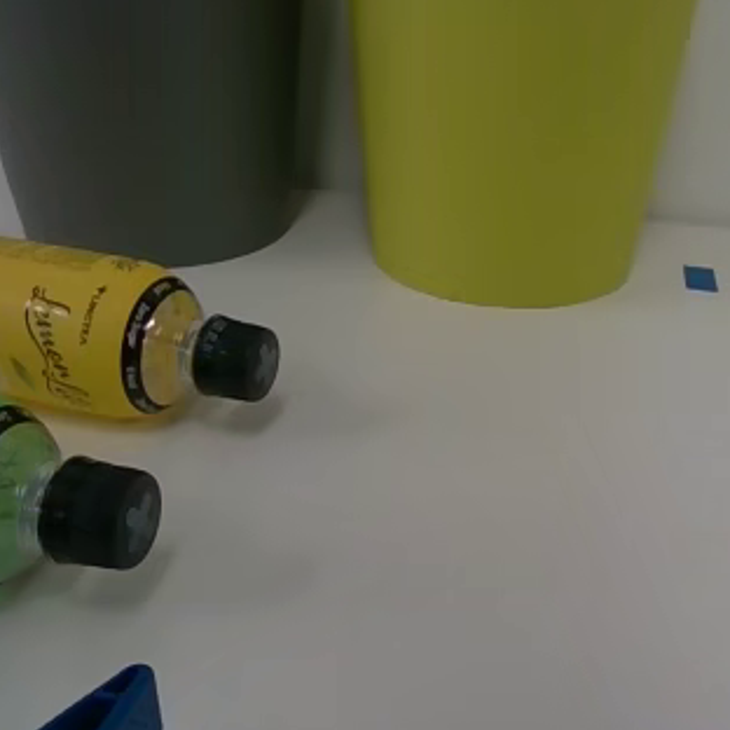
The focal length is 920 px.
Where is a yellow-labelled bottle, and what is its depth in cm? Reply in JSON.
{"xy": [36, 324], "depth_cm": 34.0}
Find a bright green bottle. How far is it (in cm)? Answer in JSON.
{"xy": [5, 494], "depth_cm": 25.8}
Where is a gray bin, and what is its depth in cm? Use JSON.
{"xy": [129, 10], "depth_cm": 42.9}
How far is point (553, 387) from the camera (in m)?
0.427
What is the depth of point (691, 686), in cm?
27.4
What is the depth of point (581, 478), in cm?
36.5
